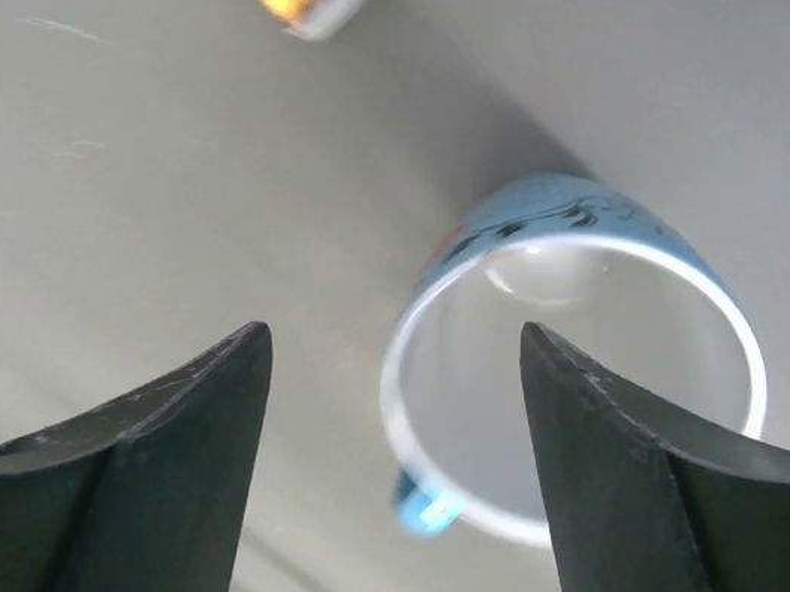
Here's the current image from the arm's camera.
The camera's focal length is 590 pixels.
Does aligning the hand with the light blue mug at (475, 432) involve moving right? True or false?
true
